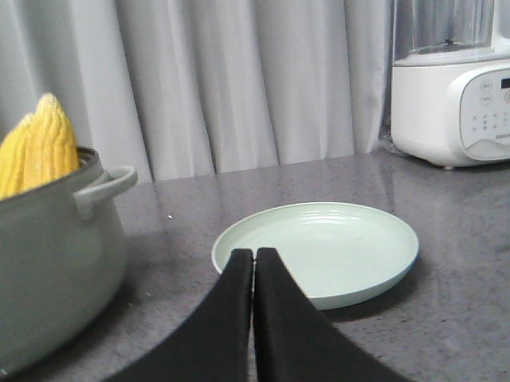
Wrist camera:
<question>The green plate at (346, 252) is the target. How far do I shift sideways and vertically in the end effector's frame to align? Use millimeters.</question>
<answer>right by 96 and down by 146</answer>
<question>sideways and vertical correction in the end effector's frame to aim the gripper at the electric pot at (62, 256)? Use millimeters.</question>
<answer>left by 147 and down by 94</answer>
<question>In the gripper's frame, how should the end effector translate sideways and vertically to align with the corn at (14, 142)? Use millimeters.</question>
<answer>left by 246 and down by 41</answer>
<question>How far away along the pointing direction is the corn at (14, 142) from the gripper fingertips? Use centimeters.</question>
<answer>30.0</answer>
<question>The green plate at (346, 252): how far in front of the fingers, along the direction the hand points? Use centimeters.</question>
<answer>25.3</answer>
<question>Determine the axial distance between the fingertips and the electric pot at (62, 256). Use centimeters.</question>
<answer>16.5</answer>
